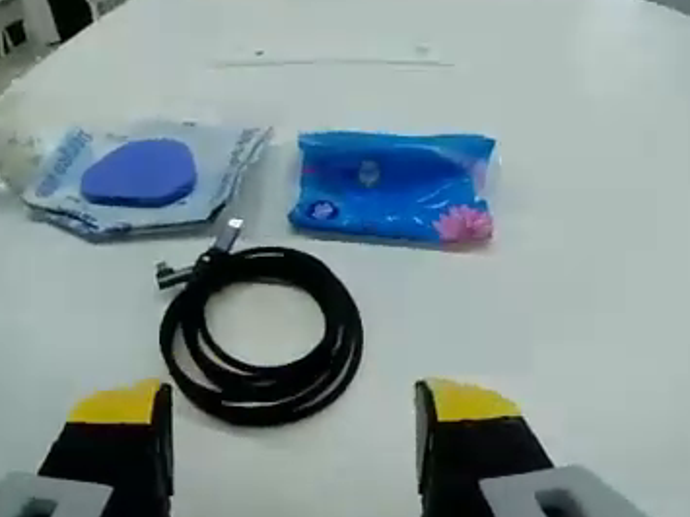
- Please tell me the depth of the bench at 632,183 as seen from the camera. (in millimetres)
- 252 mm
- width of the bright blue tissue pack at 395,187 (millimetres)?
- 71 mm
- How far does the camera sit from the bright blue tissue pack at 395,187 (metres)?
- 0.266 m
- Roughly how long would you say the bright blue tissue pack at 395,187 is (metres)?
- 0.127 m
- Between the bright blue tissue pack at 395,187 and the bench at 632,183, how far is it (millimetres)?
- 213 mm
